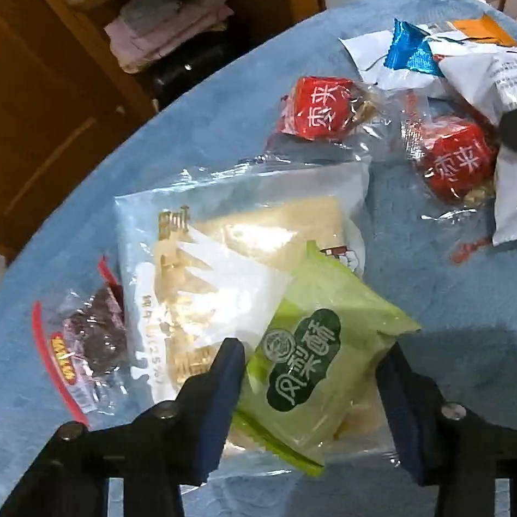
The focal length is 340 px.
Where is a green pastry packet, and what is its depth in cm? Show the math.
Pixel: (329, 331)
Edge pixels: (267, 329), (359, 393)
Size in the image = sqrt((359 - 267)^2 + (393 - 329)^2) = 112 px
Physical size: about 3.7 cm
Distance = focal length * physical size / size in the image = 340 * 3.7 / 112 = 11.2 cm
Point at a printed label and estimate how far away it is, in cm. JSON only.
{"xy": [302, 356], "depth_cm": 10.5}
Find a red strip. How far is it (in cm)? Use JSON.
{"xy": [78, 415], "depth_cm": 15.7}
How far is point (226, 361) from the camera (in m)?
0.103
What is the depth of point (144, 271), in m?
0.135
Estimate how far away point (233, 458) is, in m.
0.131
